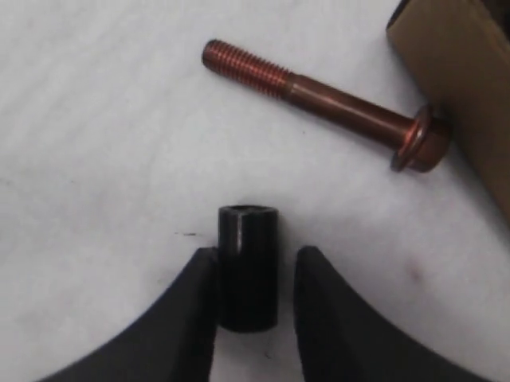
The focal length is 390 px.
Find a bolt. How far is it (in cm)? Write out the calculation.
Position in the image: (335, 107)
Edges: (226, 78), (446, 149)
Apparent size = sqrt((446 - 226)^2 + (149 - 78)^2) = 231 px
Real size ≈ 6.6 cm
Depth = focal length * real size / apparent size = 390 * 6.6 / 231 = 11.1 cm
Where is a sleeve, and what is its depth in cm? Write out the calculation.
Position in the image: (249, 270)
Edges: (219, 269), (278, 269)
Apparent size = 278 - 219 = 59 px
Real size ≈ 1.6 cm
Depth = focal length * real size / apparent size = 390 * 1.6 / 59 = 10.6 cm
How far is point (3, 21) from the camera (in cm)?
12.4
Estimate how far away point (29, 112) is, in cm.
12.5
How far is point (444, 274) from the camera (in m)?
0.121
